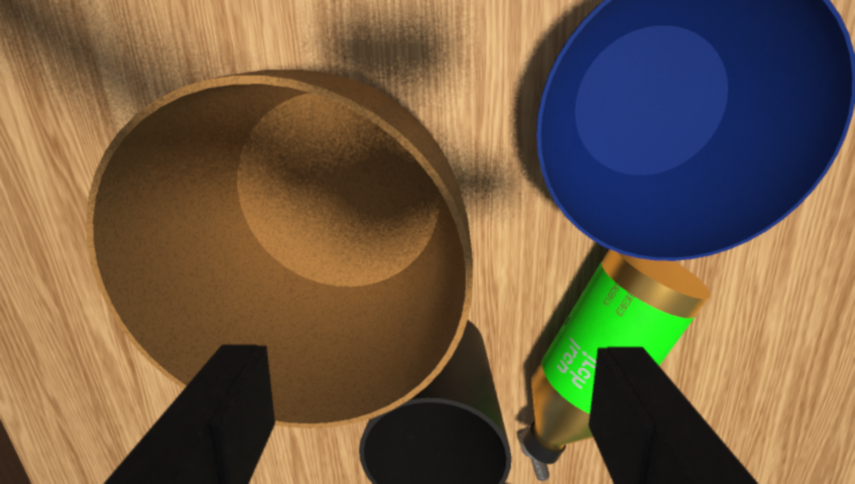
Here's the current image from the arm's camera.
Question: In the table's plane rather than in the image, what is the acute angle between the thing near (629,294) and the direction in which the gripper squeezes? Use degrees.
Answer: 69 degrees

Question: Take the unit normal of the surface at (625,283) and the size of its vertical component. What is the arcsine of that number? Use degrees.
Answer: 40 degrees

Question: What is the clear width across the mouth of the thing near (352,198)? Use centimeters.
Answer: 18 cm

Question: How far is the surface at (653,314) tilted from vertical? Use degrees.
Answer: 81 degrees

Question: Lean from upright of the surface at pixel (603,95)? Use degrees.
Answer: 90 degrees

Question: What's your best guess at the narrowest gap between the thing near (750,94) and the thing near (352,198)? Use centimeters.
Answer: 4 cm

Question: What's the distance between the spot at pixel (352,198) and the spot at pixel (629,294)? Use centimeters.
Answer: 19 cm

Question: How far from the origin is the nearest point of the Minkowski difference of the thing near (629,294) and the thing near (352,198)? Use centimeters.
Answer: 9 cm

